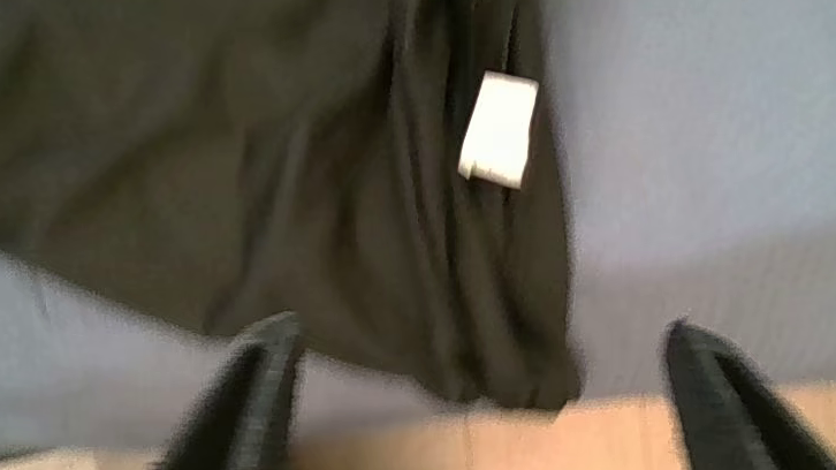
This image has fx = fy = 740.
Seen in the photo, is the small white tag positioned left or right of the dark garment located at <166, 103>?
right
Is the 0.009 meters finger gap too small to fit the small white tag?
yes
